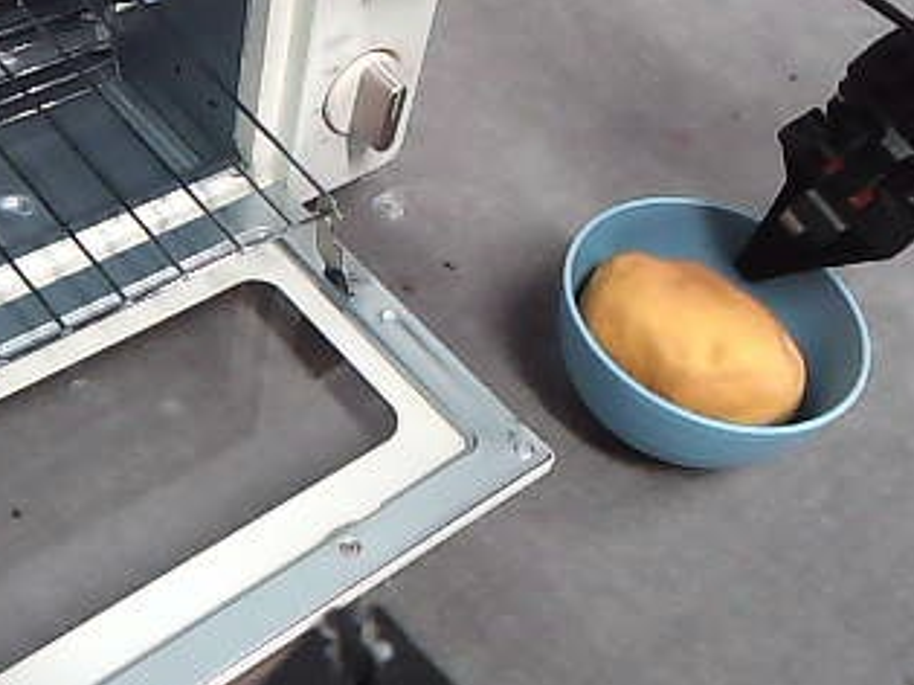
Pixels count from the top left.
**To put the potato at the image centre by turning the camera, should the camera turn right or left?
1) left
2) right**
2

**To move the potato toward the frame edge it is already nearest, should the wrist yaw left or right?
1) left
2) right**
1

